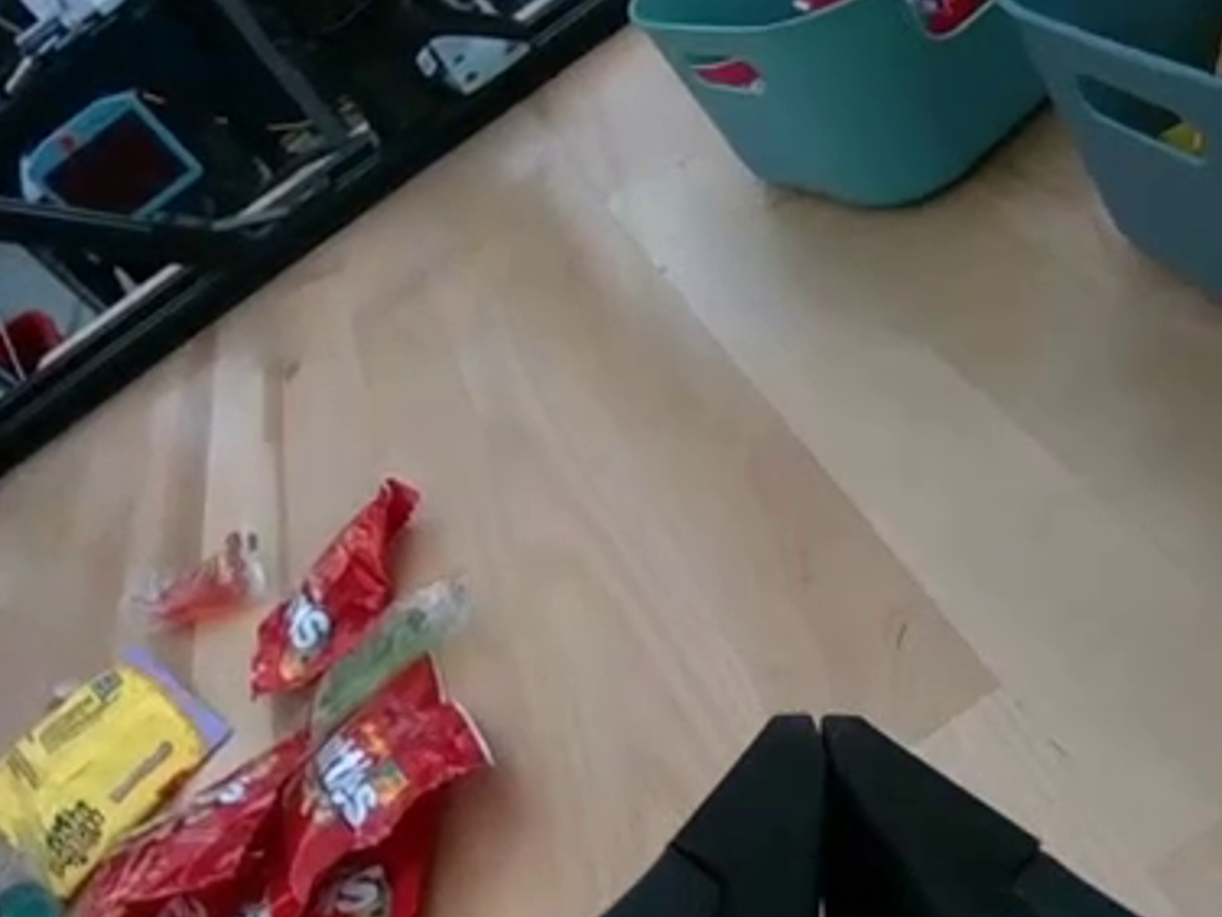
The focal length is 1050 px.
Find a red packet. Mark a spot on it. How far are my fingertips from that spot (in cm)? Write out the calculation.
Where the fingertips would meet: pixel (824, 748), depth: about 10.9 cm
Red packet: pixel (313, 625), depth: about 36.2 cm
Ahead = object depth - fingertip depth = 36.2 - 10.9 = 25.3 cm
Right of the fingertips: about -15.2 cm
Down from the fingertips: about 0.1 cm
Distance = sqrt(ahead^2 + right^2 + down^2) = sqrt(25.3^2 + (-15.2)^2 + 0.1^2) = 29.5 cm
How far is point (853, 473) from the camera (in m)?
0.297
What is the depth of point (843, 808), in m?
0.085
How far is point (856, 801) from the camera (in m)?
0.084
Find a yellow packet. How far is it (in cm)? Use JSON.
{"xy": [99, 765], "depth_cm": 36.2}
